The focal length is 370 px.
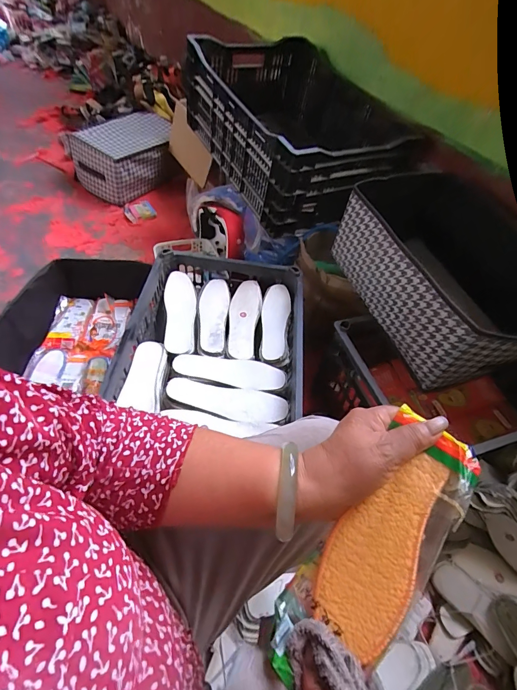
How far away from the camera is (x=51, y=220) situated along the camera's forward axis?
140.9cm

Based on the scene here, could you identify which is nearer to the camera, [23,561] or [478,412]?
[23,561]

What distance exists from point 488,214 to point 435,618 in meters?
0.862

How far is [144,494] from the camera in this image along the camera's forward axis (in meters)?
0.286

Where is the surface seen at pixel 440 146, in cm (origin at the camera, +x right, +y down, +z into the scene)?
(44.7, -48.7, 90.3)

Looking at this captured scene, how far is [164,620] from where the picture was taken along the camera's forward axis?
0.869 ft

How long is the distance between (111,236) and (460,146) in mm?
1133

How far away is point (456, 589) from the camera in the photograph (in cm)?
69.8

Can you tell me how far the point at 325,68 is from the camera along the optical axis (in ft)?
3.781

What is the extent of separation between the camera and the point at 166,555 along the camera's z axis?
0.352 metres

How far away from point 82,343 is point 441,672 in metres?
1.008

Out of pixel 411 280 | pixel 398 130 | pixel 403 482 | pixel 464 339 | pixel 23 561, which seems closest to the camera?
pixel 23 561

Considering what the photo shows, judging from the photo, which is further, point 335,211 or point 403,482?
point 335,211

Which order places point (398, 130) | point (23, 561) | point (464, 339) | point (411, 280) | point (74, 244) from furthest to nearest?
point (74, 244) > point (398, 130) > point (411, 280) > point (464, 339) > point (23, 561)

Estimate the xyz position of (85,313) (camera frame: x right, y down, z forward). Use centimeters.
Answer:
(-48.1, -8.7, 102.2)

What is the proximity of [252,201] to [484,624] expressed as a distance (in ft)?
3.465

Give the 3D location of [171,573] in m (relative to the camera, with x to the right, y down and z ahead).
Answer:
(-0.083, 0.218, 0.351)

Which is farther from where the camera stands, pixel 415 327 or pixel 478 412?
pixel 478 412

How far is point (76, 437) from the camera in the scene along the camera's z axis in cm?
25.3

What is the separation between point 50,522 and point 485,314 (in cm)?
105.2

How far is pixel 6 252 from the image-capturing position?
129.7cm

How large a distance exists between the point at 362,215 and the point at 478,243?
35.9 cm

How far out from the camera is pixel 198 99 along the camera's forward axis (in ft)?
3.476
